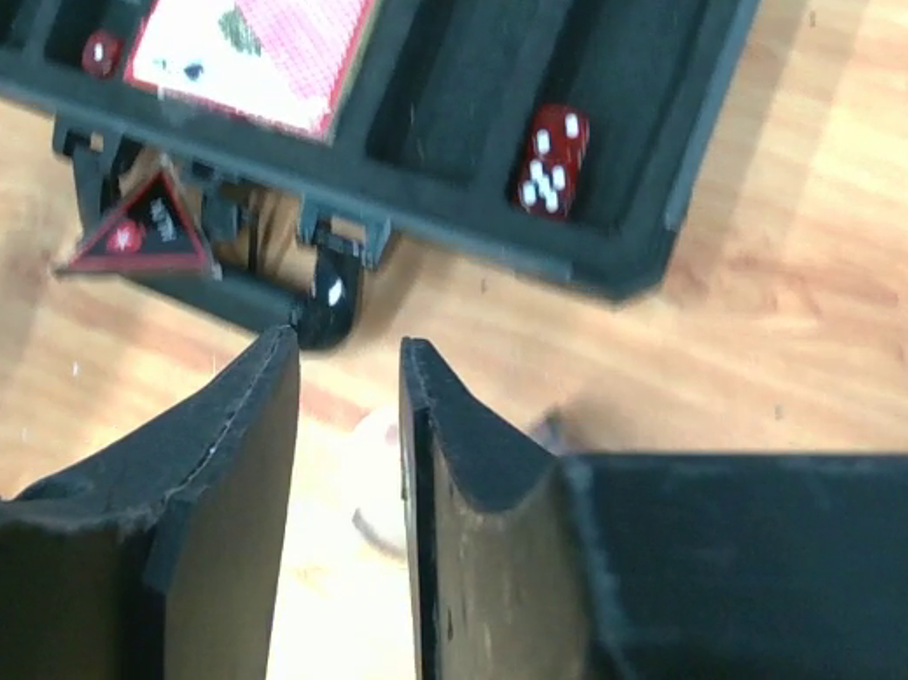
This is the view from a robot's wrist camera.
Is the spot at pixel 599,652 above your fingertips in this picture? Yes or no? no
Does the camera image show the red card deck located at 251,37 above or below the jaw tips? above
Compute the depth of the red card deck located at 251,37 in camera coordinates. 10.9 in
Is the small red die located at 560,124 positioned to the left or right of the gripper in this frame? right
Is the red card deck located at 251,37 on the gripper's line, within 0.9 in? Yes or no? no
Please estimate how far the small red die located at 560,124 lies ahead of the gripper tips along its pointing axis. 4.5 in
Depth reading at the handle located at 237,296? 11.9 in
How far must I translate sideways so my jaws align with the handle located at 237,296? left 2.0 in
